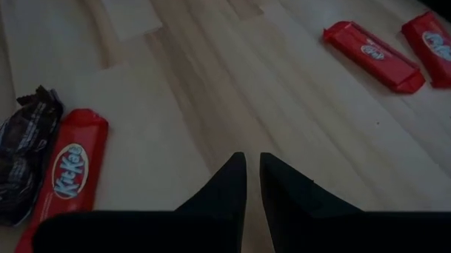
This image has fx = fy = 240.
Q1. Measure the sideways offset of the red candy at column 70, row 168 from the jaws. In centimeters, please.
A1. 12 cm to the left

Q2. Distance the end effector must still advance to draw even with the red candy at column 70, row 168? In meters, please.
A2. 0.04 m

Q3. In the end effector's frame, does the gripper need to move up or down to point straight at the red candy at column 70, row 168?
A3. down

